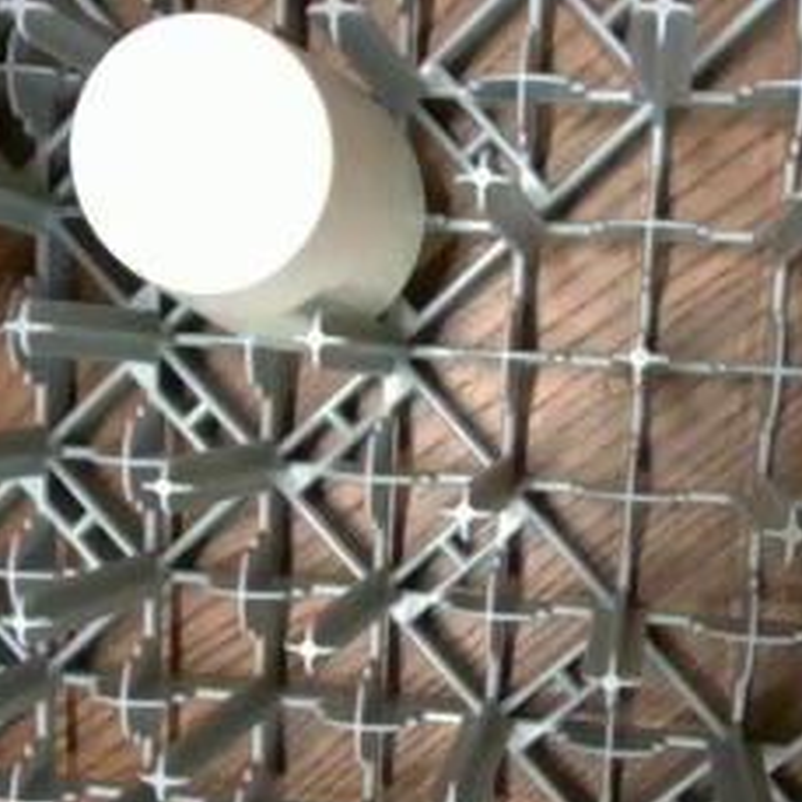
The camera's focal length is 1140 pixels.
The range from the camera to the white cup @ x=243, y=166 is 23.8 cm.
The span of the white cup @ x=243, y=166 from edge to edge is 5.7 cm.
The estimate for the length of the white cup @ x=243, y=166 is 9.3 cm.
